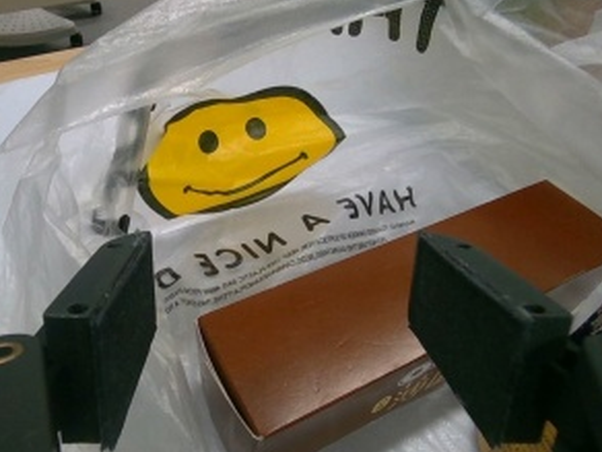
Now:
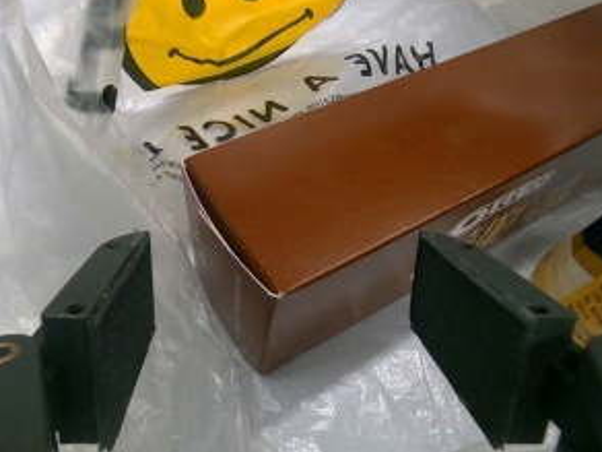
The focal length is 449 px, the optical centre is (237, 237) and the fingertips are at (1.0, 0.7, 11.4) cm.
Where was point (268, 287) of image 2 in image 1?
[252, 431]
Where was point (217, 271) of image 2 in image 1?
[217, 399]
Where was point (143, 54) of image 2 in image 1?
[161, 190]
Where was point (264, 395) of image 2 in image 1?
out of view
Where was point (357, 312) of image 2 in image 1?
[333, 435]
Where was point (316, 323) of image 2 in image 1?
[293, 449]
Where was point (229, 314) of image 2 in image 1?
[225, 435]
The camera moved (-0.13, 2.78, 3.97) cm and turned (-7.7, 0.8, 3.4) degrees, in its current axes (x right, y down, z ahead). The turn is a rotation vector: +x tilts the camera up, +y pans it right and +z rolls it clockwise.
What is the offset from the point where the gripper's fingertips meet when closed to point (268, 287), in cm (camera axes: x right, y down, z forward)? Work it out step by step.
In image 1: (252, 431)
Lens distortion: small
Corrected for the turn = (252, 431) rotated by (7.7, -0.8, -3.4) degrees = (254, 362)
Parallax in y = 362 - 287 = 75 px
Pixels from centre = 362 - 237 = 125 px
Depth = (focal length × move down - pixels from centre × move ahead) / parallax = (449 × 2.78 - 125 × 3.97) / 75 = (1248.22 - 496.25) / 75 = 751.97 / 75 = 10.0 cm
Right of the camera = (x - centre x) × depth / focal length = (268 - 237) × 10.0 / 449 = 0.7 cm
Down from the camera = (y - centre y) × depth / focal length = (287 - 237) × 10.0 / 449 = 1.1 cm
Offset = (right, down, depth) - fingertips = (0.7, 1.1, 10.0) - (1.0, 0.7, 11.4) = (-0.3, 0.4, -1.4) cm
If I closed now, would that point be between the fingertips? yes
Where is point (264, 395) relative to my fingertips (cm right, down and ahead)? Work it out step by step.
In image 1: out of view, so can't triangulate
Estimated depth ≈ 13.7 cm
Right of the camera = (x - centre x) × depth / focal length = (264 - 237) × 13.7 / 449 = 0.8 cm
Down from the camera = (y - centre y) × depth / focal length = (395 - 237) × 13.7 / 449 = 4.8 cm
Offset = (right, down, depth) - fingertips = (0.8, 4.8, 13.7) - (1.0, 0.7, 11.4) = (-0.2, 4.1, 2.3) cm
If I closed now, would that point be between the fingertips? no
